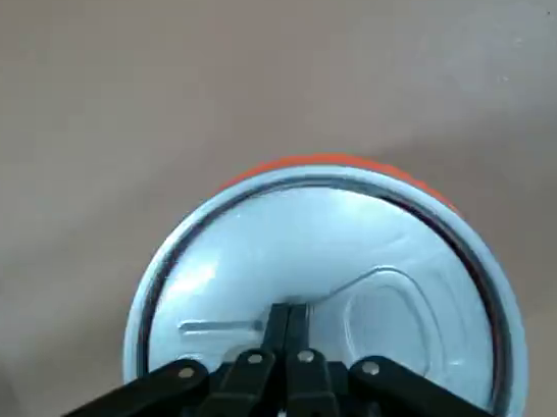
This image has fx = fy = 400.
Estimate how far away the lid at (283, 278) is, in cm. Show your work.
True span ≈ 13.7 cm
Edges: (149, 267), (481, 295)
Apparent span = √((481 − 149)² + (295 − 267)²) = 333 px
Distance from the camera = focal length × true span ÷ apparent span = 400 × 13.7 ÷ 333 = 16.5 cm
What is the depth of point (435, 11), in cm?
36.2
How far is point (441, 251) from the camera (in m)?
0.16
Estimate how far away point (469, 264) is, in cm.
16.1
